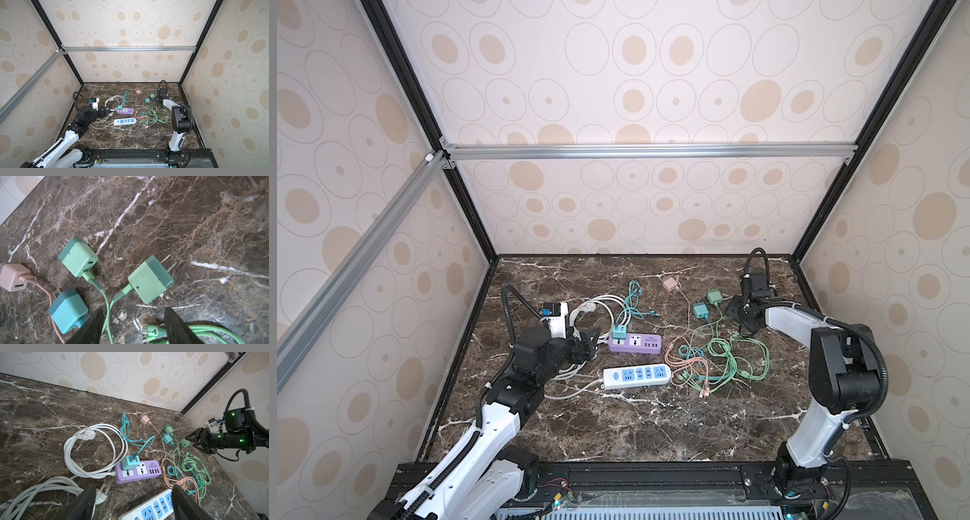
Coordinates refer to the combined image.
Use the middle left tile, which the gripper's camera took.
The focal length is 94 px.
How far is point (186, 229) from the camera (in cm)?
13.1
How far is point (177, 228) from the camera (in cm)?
13.4
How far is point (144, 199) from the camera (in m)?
0.15
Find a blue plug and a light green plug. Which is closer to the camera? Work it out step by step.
Blue plug: at (68, 310), depth ≈ 13.8 cm
Light green plug: at (150, 279), depth ≈ 11.4 cm
Compare the depths: 11.4 < 13.8
Closer: light green plug
